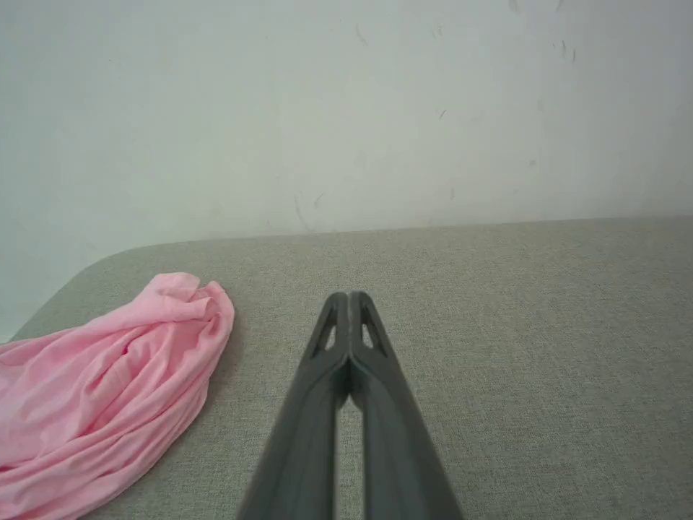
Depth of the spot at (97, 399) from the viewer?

21.9 cm

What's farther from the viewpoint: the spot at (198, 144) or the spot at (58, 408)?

the spot at (198, 144)

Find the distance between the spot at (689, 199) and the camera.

58.7 cm

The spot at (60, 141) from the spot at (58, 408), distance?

51.4 cm

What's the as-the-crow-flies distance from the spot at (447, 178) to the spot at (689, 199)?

44.6 cm

